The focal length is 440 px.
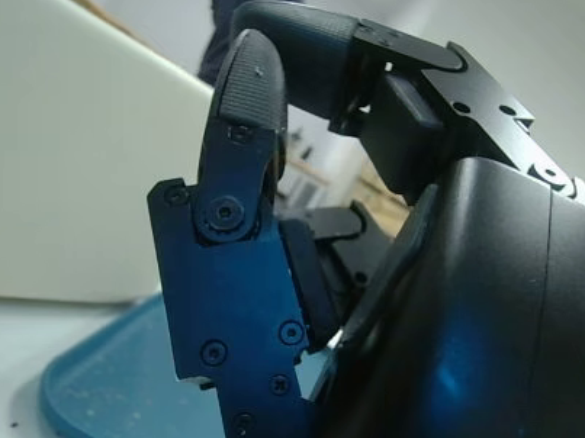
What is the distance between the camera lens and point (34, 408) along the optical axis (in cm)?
20.0

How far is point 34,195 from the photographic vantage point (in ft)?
0.770

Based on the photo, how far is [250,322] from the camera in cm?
7.3

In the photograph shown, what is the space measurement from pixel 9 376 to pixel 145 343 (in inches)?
3.20

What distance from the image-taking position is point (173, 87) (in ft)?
0.843

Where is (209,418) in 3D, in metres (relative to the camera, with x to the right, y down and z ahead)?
(-0.048, 0.115, 0.247)

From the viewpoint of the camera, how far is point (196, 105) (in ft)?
0.889

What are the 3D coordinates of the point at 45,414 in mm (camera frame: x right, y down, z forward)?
(-110, 87, 196)

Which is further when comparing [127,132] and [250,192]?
[127,132]

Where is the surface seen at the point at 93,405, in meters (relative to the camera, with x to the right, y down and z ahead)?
(-0.098, 0.092, 0.215)

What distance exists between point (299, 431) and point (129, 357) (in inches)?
8.76

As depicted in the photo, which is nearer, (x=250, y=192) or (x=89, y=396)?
(x=250, y=192)

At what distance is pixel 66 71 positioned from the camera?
8.54 inches

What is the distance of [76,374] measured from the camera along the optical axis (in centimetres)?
22.8

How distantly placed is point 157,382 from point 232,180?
0.214 meters

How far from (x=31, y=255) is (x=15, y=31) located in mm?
115

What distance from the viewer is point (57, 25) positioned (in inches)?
8.06

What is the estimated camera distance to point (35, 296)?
0.865 feet

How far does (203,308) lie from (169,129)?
0.699 feet

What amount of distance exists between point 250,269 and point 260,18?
0.060 m
